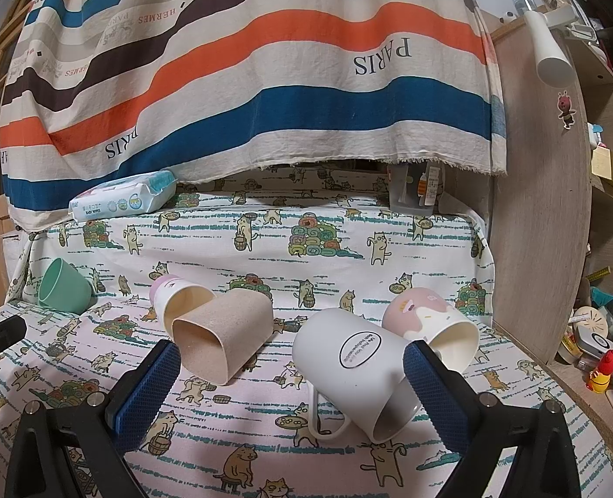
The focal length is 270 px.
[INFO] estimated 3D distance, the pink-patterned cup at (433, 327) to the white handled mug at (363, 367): 90 mm.
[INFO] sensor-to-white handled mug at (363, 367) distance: 172 mm.
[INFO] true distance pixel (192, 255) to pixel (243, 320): 181 mm.
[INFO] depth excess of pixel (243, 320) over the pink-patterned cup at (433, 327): 43 mm.
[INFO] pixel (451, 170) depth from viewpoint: 469 mm.
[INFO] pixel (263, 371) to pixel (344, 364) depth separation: 80 mm.
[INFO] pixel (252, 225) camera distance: 385 mm.
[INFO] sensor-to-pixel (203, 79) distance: 361 mm.
